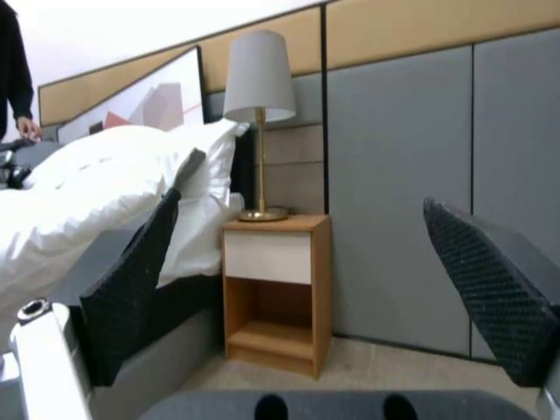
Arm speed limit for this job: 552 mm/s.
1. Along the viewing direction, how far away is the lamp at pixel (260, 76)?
approximately 1109 mm
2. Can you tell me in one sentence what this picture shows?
A gripper's two dark fingers frame a bedroom scene with a bed in white bedding, a wooden nightstand holding a lamp, and a padded grey and tan wall.
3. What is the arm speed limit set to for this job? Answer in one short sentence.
The arm speed limit is 552 mm/s.
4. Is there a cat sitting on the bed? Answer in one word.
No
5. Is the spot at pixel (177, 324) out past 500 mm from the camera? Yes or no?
yes
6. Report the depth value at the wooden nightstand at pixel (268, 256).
approximately 1071 mm
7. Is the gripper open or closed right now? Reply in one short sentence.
The gripper is open.
